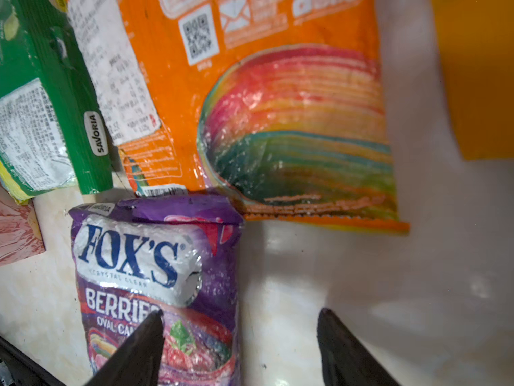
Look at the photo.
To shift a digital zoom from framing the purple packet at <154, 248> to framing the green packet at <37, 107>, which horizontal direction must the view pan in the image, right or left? left
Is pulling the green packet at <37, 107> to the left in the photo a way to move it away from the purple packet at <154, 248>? yes
